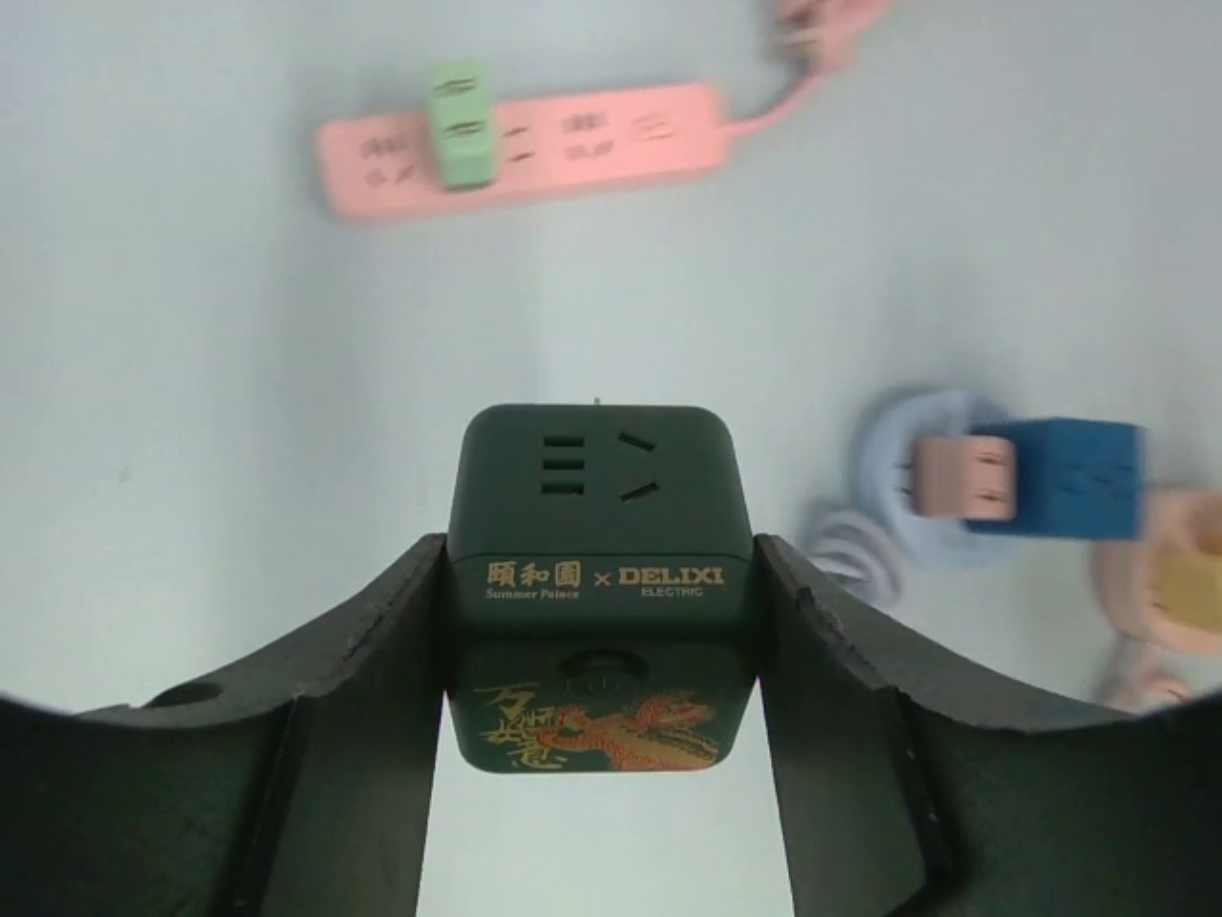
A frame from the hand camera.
Prompt: A robot reported the green cube plug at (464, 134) as the less distant object compared with the dark green socket cube at (604, 610). Was that report accurate?
Response: no

Prompt: If each object's y is its pixel distance from the top edge of the image, which is nearer zero, the dark green socket cube at (604, 610) or the pink power strip?
Response: the pink power strip

Prompt: If the camera were focused on the dark green socket cube at (604, 610), would switching to the green cube plug mean focusing nearer?
Response: no

